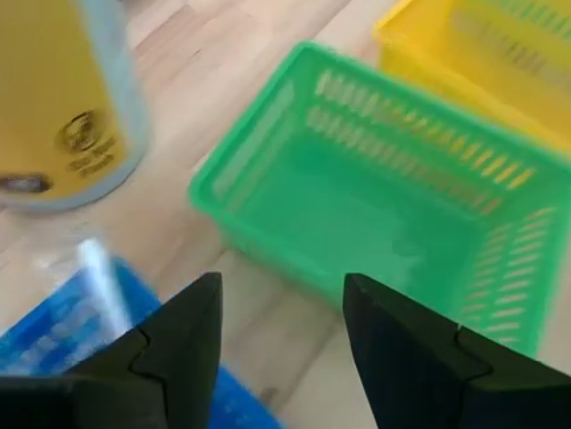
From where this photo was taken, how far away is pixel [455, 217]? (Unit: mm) It's 256 millimetres away.
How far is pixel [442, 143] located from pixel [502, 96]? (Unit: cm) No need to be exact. 10 centimetres or so.
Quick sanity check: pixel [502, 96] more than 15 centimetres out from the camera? Yes
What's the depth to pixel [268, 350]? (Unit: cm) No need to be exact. Somewhere near 21 centimetres.
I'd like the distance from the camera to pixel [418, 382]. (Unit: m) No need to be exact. Somewhere near 0.07 metres.
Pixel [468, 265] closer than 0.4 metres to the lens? Yes
